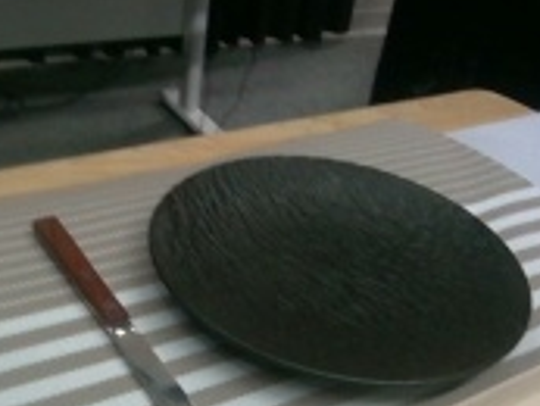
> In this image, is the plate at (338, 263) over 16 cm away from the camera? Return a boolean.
True
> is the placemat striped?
yes, it's striped
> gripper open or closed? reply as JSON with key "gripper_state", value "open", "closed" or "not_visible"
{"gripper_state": "not_visible"}
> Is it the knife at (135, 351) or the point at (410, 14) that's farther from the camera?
The point at (410, 14)
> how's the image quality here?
soft, low-res, a bit dim
